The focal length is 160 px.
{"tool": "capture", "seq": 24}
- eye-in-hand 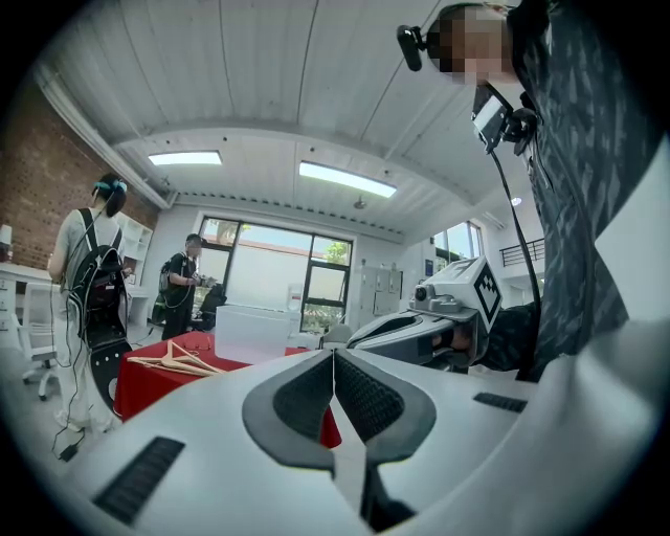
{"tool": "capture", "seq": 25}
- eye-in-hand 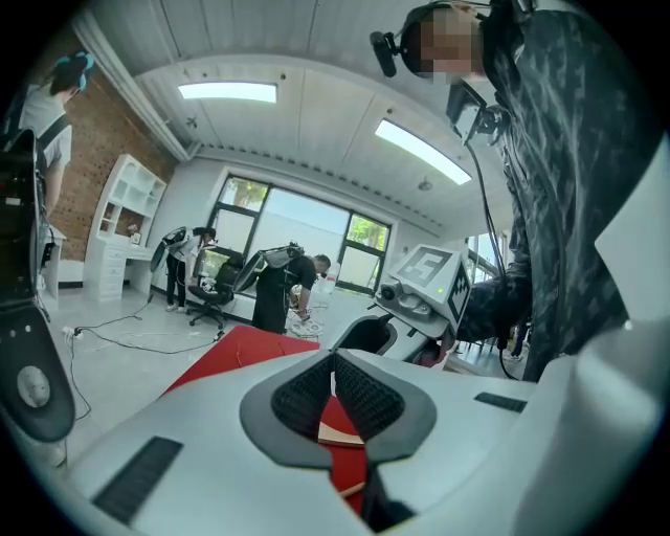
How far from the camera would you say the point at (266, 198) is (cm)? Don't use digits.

Two hundred ninety-five centimetres

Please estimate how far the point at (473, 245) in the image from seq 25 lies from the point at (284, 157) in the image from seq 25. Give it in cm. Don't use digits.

Six hundred two centimetres

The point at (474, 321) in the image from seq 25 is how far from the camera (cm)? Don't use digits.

Nineteen centimetres

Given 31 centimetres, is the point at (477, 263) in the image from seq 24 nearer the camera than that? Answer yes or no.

Yes

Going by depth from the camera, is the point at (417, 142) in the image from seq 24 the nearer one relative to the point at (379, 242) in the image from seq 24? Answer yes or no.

Yes

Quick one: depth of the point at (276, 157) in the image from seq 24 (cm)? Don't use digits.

One hundred ninety-seven centimetres

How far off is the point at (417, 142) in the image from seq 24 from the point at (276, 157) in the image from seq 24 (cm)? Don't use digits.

One hundred ninety-two centimetres

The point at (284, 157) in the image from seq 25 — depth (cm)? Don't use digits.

Two hundred fifty-four centimetres

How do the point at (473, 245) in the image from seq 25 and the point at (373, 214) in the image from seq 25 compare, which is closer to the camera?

The point at (373, 214) in the image from seq 25

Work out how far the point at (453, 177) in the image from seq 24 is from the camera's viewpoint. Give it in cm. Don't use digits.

One hundred eighty-six centimetres

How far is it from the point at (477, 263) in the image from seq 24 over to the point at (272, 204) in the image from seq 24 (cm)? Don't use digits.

Three hundred eighty-one centimetres

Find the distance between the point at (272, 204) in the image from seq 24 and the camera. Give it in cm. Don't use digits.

Three hundred twenty-nine centimetres

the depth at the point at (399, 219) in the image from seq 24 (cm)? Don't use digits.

Three hundred thirty-seven centimetres

